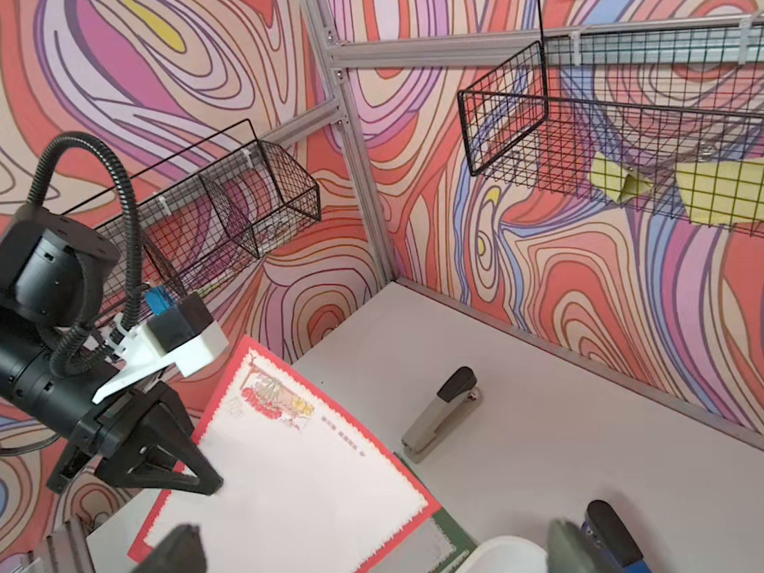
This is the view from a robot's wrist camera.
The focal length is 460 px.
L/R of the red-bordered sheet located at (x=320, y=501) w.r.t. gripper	Left.
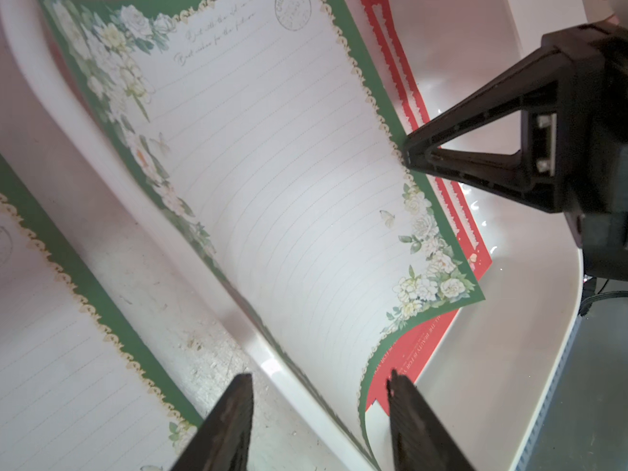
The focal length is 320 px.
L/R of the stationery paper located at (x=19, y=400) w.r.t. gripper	Left.
